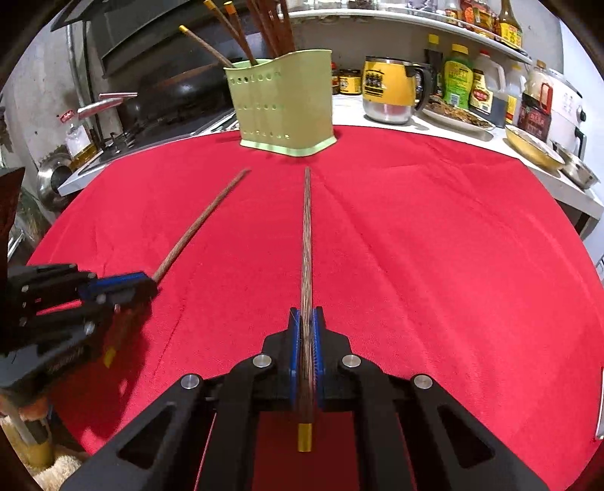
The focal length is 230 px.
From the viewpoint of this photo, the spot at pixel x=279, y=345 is 9 centimetres away.
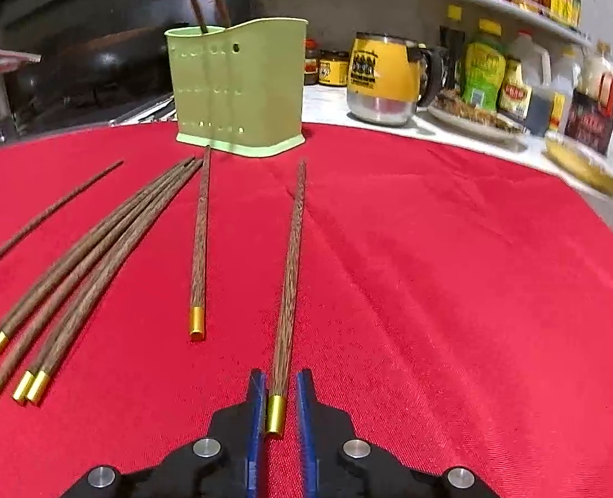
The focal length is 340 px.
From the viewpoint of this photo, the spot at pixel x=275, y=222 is 22 centimetres away.
